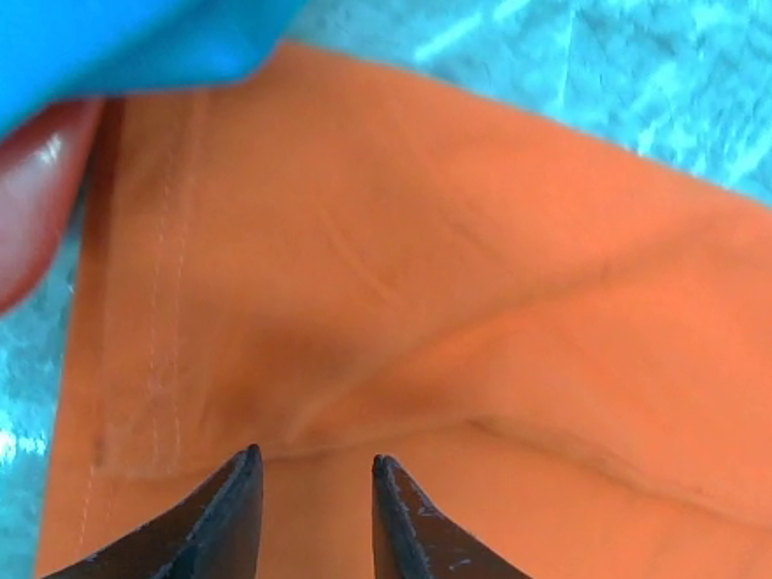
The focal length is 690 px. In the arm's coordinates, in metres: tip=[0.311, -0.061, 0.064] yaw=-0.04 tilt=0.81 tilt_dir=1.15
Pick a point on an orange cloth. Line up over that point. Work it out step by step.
Orange cloth: at (348, 260)
Spot straight below the gripper: (260, 425)
Error right in the image ≈ 0.025 m
Error up in the image ≈ 0.046 m
Image right, in the arm's axes = (cos(yaw), sin(yaw)) = (cos(-0.04), sin(-0.04)) = (0.999, -0.040)
Image up, in the arm's axes = (-sin(yaw), cos(yaw)) = (0.040, 0.999)
Move = error right × image right + error up × image up = 0.025 × (0.999, -0.040) + 0.046 × (0.040, 0.999) = (0.027, 0.045) m
Goal = tip + move = (0.311, -0.061) + (0.027, 0.045) = (0.338, -0.016) m
Distance to move = √(0.027² + 0.045²) = 0.052 m
Lined up before moving (within 0.02 m)? 0.052 ≥ 0.02, so no
